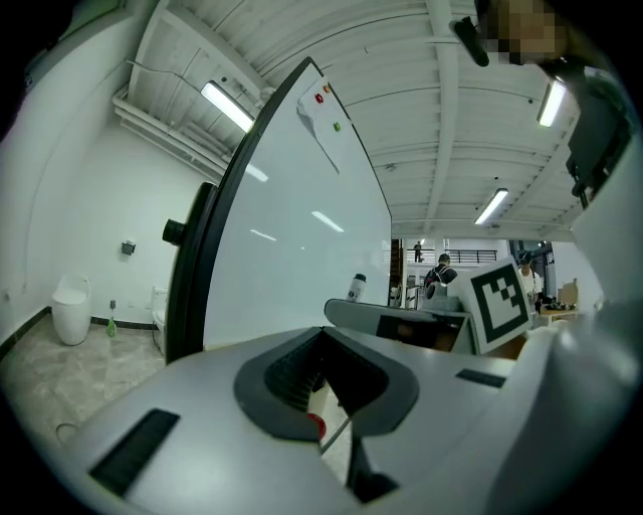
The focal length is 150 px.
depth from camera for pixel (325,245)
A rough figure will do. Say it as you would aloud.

thirty-seven centimetres

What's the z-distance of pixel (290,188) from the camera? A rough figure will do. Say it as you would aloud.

twenty-seven centimetres

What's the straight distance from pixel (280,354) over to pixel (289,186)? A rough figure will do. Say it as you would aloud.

twenty-eight centimetres

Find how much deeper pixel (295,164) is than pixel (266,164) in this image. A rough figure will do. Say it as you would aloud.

six centimetres

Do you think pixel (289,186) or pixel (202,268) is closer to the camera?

pixel (202,268)

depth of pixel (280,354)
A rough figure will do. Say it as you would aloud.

seven centimetres

